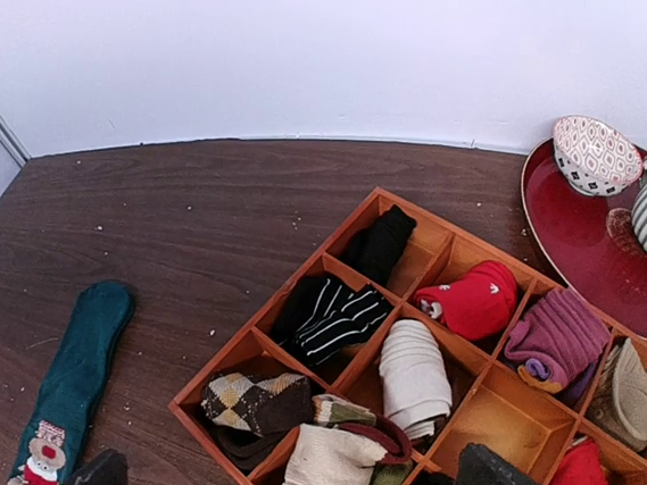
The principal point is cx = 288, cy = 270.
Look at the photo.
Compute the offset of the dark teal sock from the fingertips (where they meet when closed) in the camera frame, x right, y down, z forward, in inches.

-8.7, 2.6, 9.7

